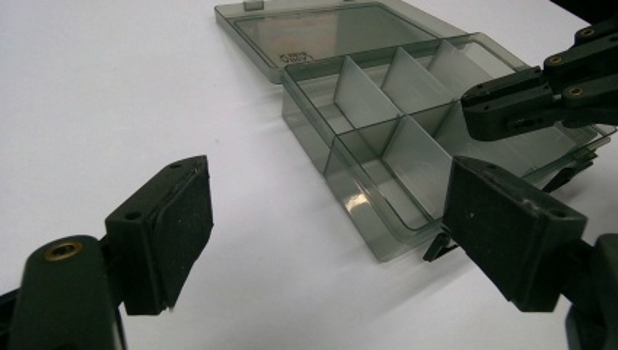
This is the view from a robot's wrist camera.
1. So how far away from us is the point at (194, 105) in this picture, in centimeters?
22.5 cm
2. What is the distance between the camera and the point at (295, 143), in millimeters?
218 mm
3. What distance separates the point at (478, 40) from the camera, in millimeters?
276 mm
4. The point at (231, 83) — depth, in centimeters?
24.6 cm
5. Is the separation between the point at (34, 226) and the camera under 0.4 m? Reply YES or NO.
YES
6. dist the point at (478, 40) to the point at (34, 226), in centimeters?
34.2 cm
